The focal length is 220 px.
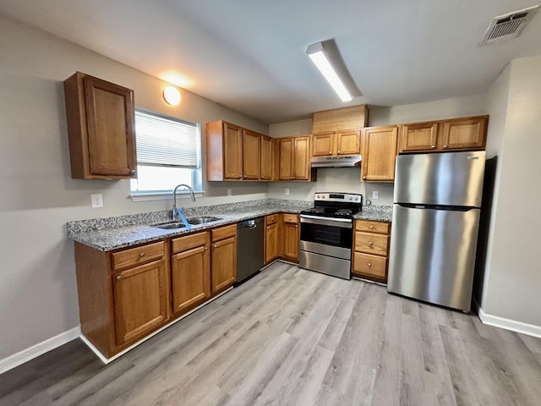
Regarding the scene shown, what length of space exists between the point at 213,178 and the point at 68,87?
5.55 ft

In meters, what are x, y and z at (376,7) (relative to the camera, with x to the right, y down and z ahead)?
(0.70, -1.29, 1.46)

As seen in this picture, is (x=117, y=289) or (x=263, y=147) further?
(x=263, y=147)

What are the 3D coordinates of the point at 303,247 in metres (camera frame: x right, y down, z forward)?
(0.52, 0.71, 3.54)

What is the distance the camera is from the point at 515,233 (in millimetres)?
2154

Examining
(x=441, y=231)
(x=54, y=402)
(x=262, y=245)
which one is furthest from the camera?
(x=262, y=245)

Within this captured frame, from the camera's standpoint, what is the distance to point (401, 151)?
3049 mm

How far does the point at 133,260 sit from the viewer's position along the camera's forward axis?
1.78 meters

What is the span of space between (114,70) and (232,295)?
107 inches

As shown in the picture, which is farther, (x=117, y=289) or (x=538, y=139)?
(x=538, y=139)

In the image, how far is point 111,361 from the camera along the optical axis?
1.73m

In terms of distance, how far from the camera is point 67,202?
1907 millimetres

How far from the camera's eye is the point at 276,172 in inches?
163

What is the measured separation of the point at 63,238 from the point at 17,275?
0.36 meters

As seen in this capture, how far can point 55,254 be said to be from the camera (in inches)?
73.5

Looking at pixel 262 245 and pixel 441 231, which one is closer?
pixel 441 231

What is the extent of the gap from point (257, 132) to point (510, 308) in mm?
3850

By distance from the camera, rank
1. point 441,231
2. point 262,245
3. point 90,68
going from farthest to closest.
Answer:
point 262,245 > point 441,231 > point 90,68

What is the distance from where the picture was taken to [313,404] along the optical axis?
142cm

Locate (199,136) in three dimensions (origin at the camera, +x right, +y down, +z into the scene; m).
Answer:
(-0.99, -0.92, 3.06)

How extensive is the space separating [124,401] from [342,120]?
3885mm

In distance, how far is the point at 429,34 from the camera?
171 cm

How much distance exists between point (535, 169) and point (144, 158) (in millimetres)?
3902
